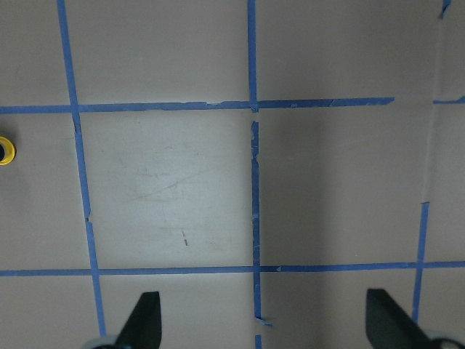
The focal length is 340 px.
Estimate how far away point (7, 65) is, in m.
0.44
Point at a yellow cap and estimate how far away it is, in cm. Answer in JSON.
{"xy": [10, 152], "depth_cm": 46.0}
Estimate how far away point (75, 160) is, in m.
0.47
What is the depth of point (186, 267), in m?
0.50
